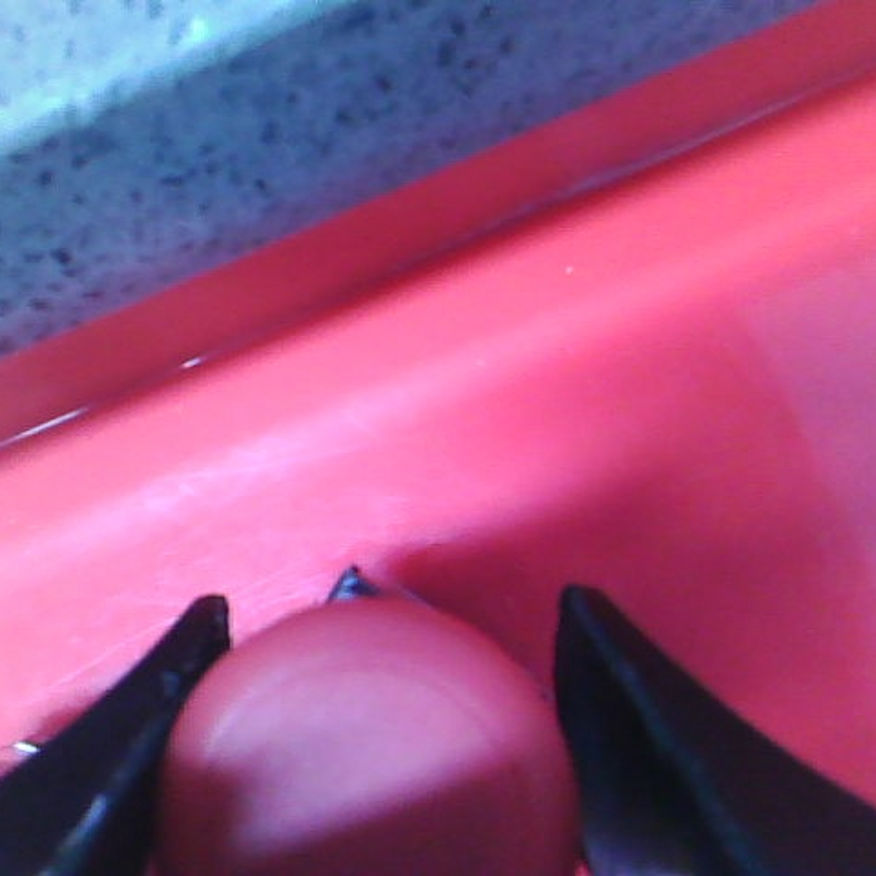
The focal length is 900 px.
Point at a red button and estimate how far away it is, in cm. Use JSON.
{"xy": [360, 747], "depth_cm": 7.5}
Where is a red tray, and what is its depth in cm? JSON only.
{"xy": [307, 438], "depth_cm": 16.6}
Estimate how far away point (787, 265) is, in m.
0.16
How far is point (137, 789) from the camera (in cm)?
7.0
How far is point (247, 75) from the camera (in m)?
0.08
